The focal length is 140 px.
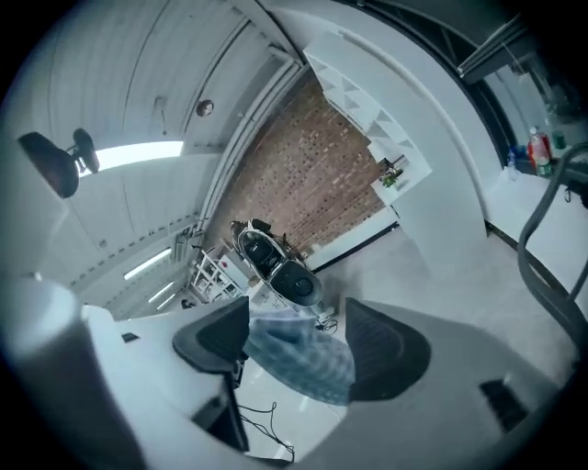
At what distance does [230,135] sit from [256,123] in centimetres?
59.6

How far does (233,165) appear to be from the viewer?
2.211 m

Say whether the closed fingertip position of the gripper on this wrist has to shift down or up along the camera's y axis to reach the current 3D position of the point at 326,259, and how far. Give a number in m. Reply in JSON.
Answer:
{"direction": "down", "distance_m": 0.461}

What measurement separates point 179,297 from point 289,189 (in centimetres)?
580.9

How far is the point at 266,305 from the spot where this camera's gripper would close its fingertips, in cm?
182.2

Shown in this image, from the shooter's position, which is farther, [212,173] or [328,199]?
[212,173]

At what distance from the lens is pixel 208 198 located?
236.9cm

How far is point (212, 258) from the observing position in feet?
10.128

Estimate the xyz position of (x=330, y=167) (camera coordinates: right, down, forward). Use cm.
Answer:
(50.5, -88.5, 180.2)

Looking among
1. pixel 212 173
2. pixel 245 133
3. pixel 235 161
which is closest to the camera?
pixel 245 133

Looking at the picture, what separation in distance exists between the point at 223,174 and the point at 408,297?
2.942 metres

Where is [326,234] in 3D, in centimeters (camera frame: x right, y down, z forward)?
(53.9, 6.2, 225.6)

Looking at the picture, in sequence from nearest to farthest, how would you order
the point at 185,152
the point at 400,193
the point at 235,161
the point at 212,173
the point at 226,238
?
1. the point at 400,193
2. the point at 185,152
3. the point at 235,161
4. the point at 212,173
5. the point at 226,238

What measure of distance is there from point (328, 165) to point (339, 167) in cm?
15.6

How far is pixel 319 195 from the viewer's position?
2.038 metres

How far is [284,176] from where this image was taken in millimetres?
2103

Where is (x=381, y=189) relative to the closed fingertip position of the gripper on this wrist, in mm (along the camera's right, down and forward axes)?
(829, -441, 1040)

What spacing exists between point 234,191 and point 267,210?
0.821 metres

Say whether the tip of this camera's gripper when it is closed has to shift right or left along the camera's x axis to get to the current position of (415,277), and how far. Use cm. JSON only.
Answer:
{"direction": "right", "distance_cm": 108.0}

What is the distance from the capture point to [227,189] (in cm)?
262.5

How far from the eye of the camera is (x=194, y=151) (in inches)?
61.37

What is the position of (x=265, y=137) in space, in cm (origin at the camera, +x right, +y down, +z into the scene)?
(-44.3, -147.7, 191.9)

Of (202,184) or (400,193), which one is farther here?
(202,184)

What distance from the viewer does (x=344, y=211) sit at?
199.5cm

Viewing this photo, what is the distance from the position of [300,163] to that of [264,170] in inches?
25.56

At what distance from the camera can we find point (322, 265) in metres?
2.523

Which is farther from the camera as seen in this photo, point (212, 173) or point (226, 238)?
point (226, 238)
